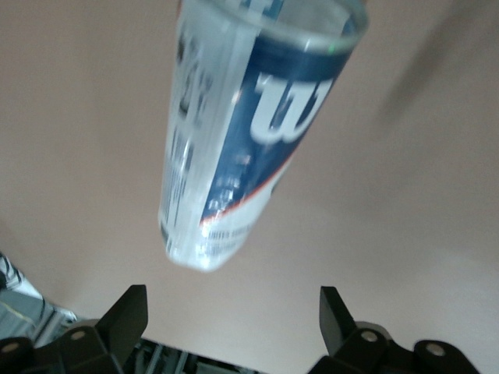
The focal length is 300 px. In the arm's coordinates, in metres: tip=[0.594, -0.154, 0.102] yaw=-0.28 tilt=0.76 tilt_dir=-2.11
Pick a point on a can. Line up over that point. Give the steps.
Can: pixel (259, 64)
Spot straight below the gripper: (254, 228)
Error right in the picture ≈ 0.007 m
Error up in the picture ≈ 0.118 m
Picture right, in the arm's axes = (cos(yaw), sin(yaw)) = (cos(-0.28), sin(-0.28)) = (0.961, -0.276)
Picture up, in the arm's axes = (-sin(yaw), cos(yaw)) = (0.276, 0.961)
Move = error right * picture right + error up * picture up = 0.007 * (0.961, -0.276) + 0.118 * (0.276, 0.961) = (0.039, 0.111) m
Goal = tip + move = (0.594, -0.154) + (0.039, 0.111) = (0.633, -0.043) m
Length of the move = sqrt(0.039^2 + 0.111^2) = 0.118 m
Lined up to begin with (within 0.02 m)? 0.118 >= 0.02, so no
